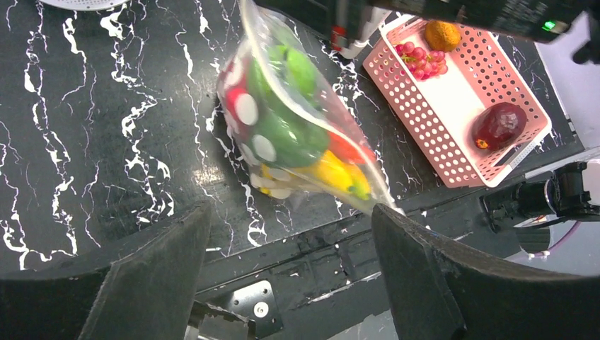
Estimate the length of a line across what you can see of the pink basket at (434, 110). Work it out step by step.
True size ≈ 21.8 cm
Edge pixels: (407, 128), (507, 58)
Size in pixels = √((507 − 407)² + (128 − 58)²) = 122 px
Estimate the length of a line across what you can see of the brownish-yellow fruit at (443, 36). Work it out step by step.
True size ≈ 6.3 cm
Edge pixels: (424, 33), (460, 40)
Size in pixels = √((460 − 424)² + (40 − 33)²) = 37 px
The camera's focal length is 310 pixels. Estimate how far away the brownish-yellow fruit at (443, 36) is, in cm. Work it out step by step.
Distance = focal length × true size / size in pixels = 310 × 6.3 / 37 = 52.8 cm
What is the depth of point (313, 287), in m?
0.434
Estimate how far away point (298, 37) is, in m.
0.506
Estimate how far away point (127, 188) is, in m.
0.389
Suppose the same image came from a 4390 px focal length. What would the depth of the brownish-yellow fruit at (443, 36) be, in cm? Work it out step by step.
Distance = focal length × true size / size in pixels = 4390 × 6.3 / 37 = 747.5 cm
